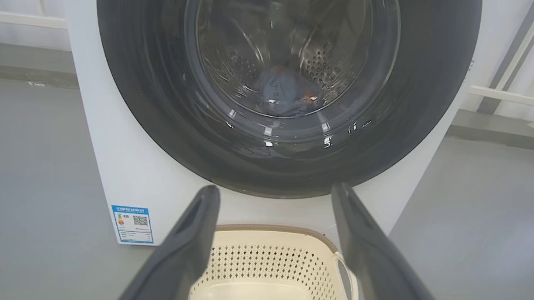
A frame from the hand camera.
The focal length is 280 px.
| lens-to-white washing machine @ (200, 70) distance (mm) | 402 |
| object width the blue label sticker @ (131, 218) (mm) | 66 |
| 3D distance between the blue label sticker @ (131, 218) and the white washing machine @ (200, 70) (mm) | 319 |
